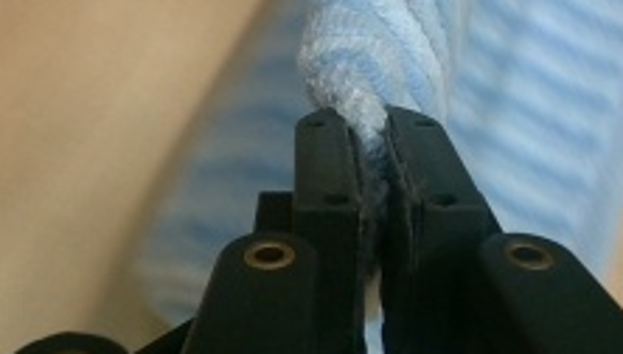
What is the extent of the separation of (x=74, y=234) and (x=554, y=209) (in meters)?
0.163

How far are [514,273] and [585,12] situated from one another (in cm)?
21.8

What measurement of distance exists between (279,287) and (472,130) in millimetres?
170

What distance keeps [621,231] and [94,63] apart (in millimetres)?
197

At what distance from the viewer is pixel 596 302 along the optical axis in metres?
0.067

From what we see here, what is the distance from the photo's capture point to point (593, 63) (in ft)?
0.798

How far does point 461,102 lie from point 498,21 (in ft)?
0.143

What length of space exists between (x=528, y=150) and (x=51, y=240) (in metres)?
0.167

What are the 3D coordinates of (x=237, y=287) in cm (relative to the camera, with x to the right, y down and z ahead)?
(-0.8, 1.2, 7.0)

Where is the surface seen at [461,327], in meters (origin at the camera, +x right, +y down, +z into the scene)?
(0.020, 0.020, 0.084)

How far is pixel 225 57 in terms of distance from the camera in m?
0.222

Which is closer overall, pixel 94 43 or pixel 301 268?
pixel 301 268

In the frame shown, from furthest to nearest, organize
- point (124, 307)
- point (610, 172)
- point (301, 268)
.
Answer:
point (610, 172)
point (124, 307)
point (301, 268)

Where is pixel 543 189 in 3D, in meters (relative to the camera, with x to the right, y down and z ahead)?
(0.083, 0.004, 0.219)

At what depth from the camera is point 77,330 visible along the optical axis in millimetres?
182

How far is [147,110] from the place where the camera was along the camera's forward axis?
0.211 m

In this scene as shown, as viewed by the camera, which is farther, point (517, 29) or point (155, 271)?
point (517, 29)

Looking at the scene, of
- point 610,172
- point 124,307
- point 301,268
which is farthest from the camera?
point 610,172

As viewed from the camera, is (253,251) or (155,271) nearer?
(253,251)

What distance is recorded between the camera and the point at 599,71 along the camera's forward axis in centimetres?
24.2

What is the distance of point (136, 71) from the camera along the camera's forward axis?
21.6cm

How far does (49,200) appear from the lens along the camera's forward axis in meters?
0.195

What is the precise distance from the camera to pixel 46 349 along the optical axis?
2.48 inches
